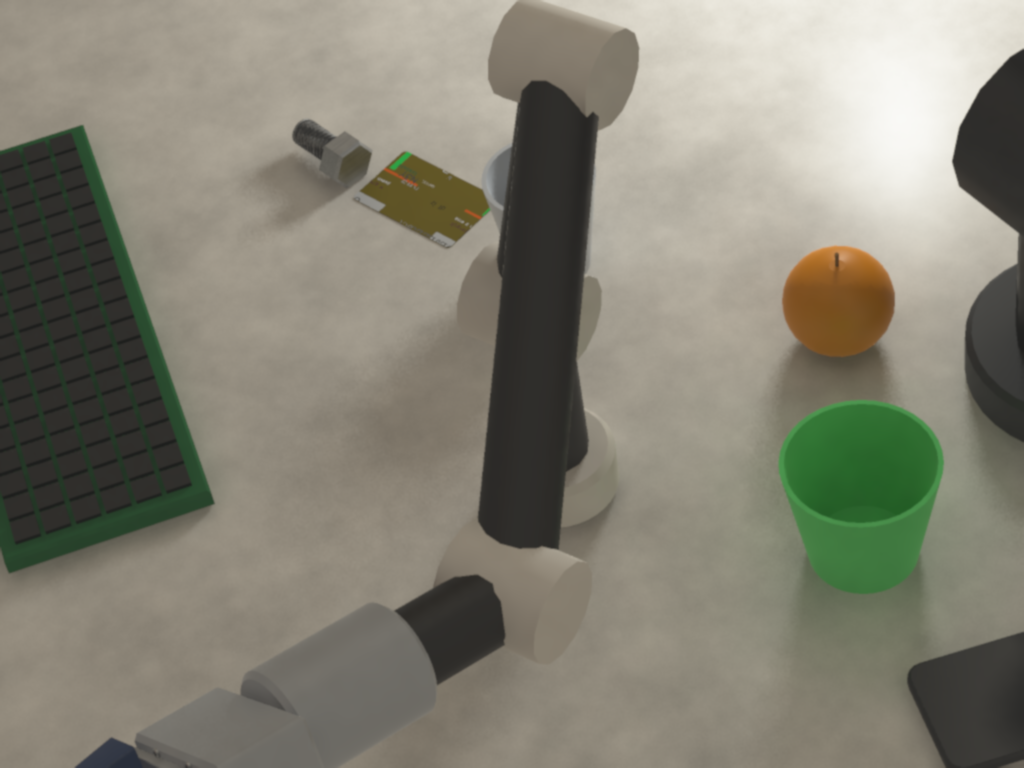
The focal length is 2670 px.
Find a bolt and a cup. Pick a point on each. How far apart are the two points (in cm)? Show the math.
Bolt: at (334, 152), depth ≈ 177.6 cm
Cup: at (862, 485), depth ≈ 155.5 cm
Offset across the image ≈ 38.6 cm
Depth offset = 177.6 - 155.5 = 22.1 cm
Distance = sqrt(offset across the image^2 + depth offset^2) = sqrt(38.6^2 + 22.1^2) = 44.5 cm
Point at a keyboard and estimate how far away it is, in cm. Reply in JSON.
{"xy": [79, 368], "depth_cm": 169.3}
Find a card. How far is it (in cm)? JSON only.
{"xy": [425, 199], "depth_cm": 178.0}
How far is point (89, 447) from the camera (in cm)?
164.9
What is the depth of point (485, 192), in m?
1.666
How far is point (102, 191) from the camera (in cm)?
180.3
